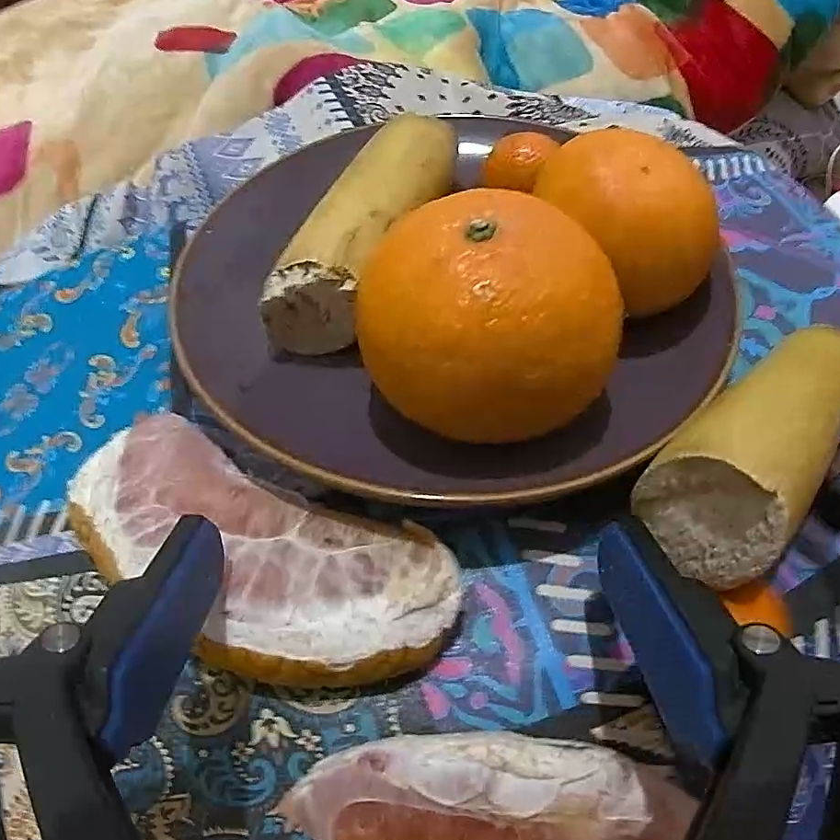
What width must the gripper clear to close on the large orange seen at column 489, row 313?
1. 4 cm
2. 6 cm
2. 6 cm
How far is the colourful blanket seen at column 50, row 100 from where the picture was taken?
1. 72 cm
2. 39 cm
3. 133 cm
2. 39 cm
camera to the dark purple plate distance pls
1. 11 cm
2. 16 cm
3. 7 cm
2. 16 cm
